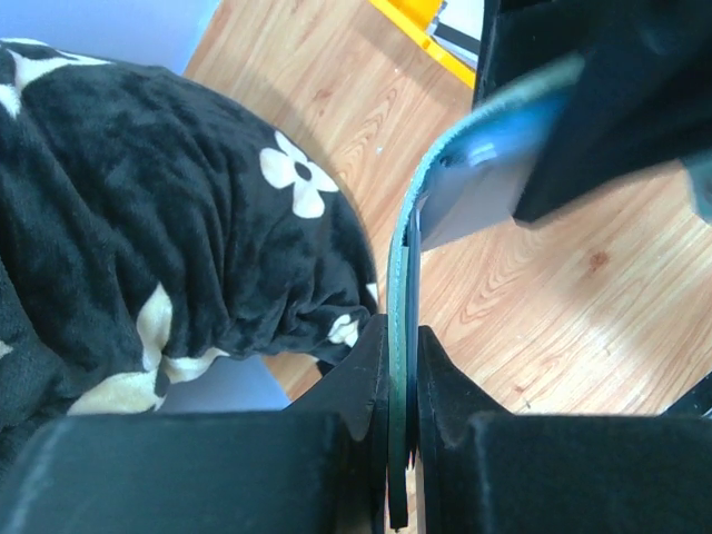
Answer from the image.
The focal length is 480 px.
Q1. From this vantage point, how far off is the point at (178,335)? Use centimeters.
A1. 39.3 cm

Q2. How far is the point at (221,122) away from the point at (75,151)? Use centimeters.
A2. 13.0 cm

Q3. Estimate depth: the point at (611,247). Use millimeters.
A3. 367 mm

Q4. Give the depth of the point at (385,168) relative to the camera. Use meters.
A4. 0.499 m

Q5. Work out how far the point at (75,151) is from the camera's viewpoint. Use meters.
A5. 0.339 m

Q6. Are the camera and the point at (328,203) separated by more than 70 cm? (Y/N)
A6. N

